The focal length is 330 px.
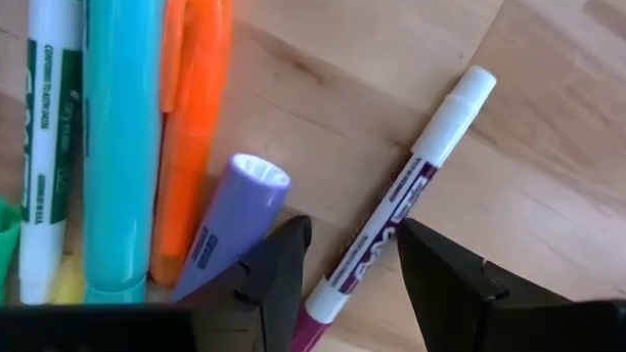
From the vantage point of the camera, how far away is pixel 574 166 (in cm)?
9.4

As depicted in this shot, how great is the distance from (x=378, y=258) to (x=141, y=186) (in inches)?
2.72

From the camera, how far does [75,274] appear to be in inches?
3.69

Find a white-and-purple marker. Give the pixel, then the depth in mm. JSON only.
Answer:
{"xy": [386, 215], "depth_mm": 92}

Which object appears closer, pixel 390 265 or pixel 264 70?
pixel 264 70

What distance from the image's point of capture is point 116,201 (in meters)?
0.077

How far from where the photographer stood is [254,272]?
69 millimetres

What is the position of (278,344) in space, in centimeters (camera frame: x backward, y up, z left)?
(-7.5, -3.8, 0.8)

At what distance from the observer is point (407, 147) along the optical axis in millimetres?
91

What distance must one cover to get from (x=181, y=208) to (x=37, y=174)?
0.109ft

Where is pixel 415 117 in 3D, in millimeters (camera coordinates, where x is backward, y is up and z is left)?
(-88, 16, -28)

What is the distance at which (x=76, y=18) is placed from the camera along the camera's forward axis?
2.84 inches

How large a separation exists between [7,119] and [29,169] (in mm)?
17

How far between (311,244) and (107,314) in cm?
6.9

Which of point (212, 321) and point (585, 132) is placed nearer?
point (212, 321)

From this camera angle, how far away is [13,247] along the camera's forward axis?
0.290 feet

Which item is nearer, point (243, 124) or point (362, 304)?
point (243, 124)

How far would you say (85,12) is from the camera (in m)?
0.068
